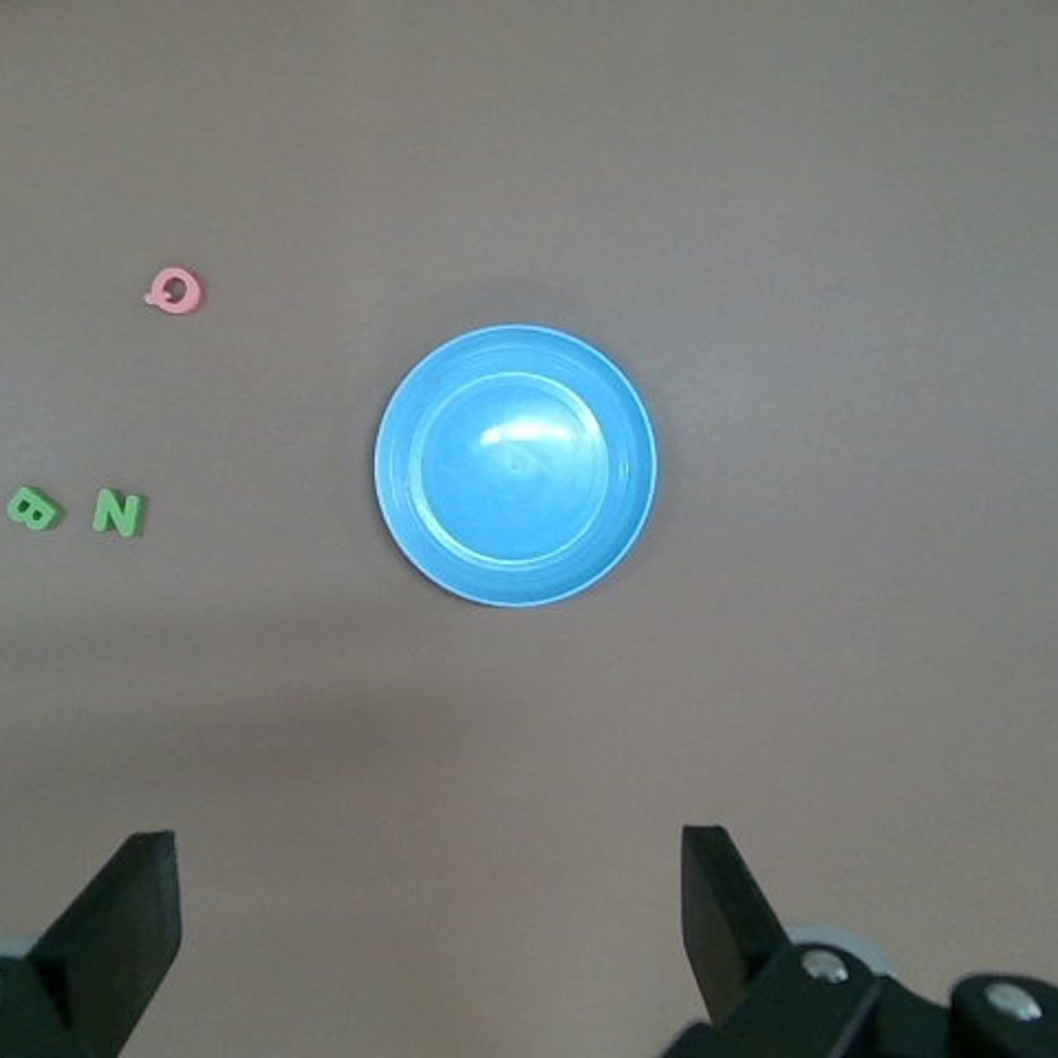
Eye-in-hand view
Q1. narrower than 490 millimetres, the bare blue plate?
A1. yes

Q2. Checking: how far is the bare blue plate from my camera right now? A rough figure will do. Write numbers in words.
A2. six hundred twenty millimetres

